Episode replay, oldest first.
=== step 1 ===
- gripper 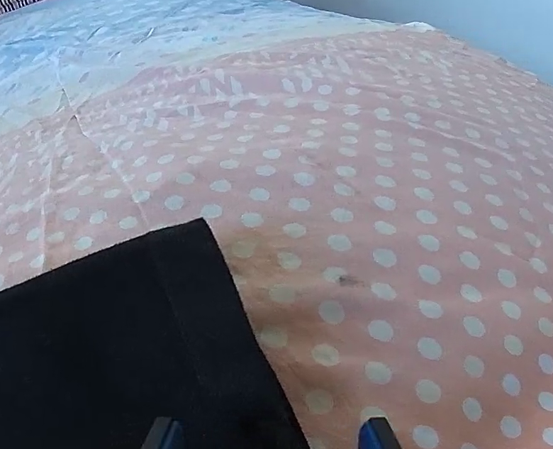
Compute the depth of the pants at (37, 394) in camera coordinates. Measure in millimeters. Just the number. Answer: 129
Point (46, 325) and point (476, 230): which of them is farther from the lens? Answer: point (476, 230)
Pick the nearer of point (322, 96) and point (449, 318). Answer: point (449, 318)
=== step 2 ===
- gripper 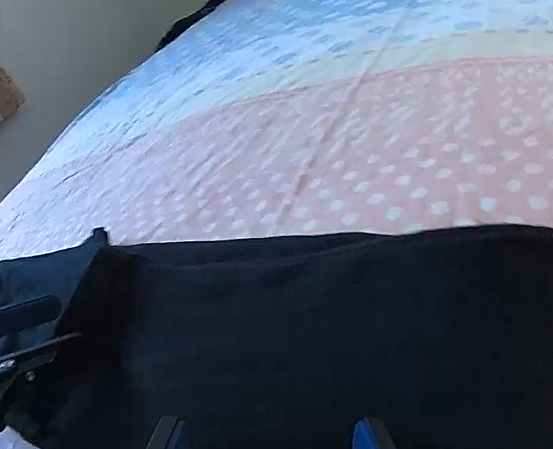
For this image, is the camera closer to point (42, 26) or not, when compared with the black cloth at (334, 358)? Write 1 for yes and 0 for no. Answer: 0
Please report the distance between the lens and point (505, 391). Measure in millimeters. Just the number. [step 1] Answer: 149
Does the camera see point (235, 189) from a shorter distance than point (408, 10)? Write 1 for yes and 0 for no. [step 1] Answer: 1
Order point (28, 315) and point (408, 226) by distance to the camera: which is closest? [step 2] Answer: point (408, 226)
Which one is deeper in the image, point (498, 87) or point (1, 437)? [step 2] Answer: point (498, 87)
